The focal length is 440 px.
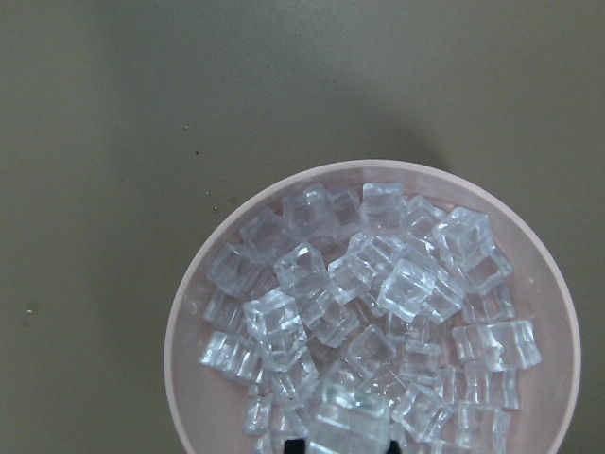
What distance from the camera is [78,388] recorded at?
1.039ft

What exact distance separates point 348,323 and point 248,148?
0.13m

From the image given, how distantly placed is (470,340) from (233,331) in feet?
0.45

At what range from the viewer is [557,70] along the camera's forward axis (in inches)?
11.31

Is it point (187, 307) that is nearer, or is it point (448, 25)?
point (187, 307)

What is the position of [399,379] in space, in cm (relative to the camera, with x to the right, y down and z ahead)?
(5.7, 9.2, 26.1)

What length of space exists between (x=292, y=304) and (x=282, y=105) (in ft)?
0.44

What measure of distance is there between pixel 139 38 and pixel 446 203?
22.5 cm

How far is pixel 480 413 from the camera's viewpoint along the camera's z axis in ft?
0.79

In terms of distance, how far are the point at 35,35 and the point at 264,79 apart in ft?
0.51

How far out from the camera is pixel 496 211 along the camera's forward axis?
20.7 cm

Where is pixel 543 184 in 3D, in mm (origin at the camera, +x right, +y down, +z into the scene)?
(162, -27, 295)

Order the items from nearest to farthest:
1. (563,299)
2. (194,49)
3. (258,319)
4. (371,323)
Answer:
(563,299) → (258,319) → (371,323) → (194,49)

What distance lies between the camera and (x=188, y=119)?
29.6cm

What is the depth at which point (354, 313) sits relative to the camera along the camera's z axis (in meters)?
0.27

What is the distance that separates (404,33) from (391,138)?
6.8 centimetres

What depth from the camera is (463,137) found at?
293 mm

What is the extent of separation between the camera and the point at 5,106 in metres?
0.30

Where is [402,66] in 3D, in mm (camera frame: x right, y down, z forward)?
(65, -105, 289)

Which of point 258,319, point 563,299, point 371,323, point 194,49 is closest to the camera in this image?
point 563,299

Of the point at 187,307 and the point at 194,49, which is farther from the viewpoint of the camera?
the point at 194,49

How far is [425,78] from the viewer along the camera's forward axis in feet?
0.95

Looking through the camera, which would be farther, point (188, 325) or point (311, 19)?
point (311, 19)
